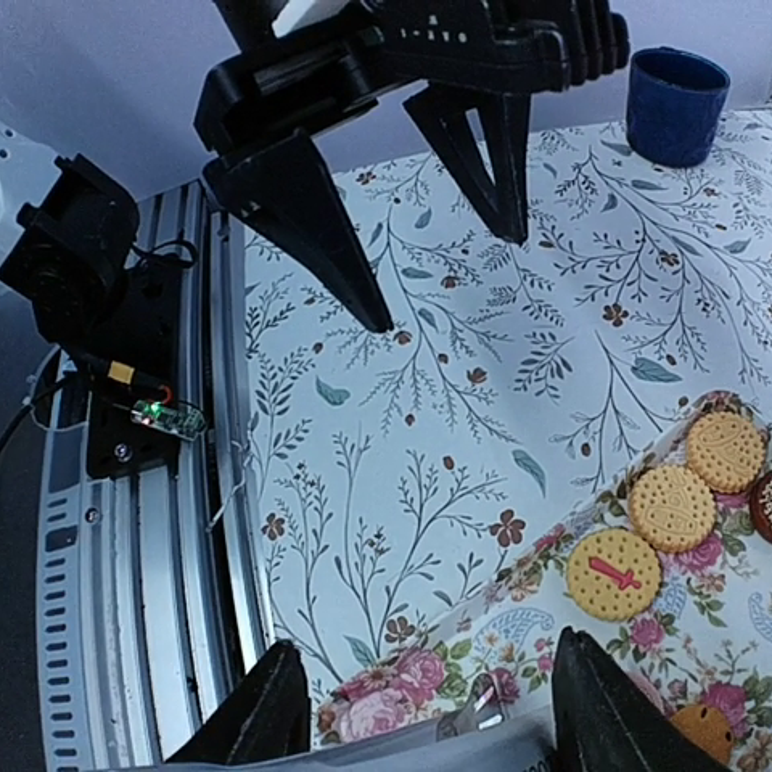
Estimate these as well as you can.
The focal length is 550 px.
Prompt: Viewing the camera frame through a mirror by mistake, on which side of the gripper would the blue cup seem to be, right or left?
Response: left

Prompt: In normalised coordinates running from -1 at the right edge to +1 at the left edge, is the pink-rose tray @ (722, 642)'s horizontal coordinate positive or negative?
Response: negative

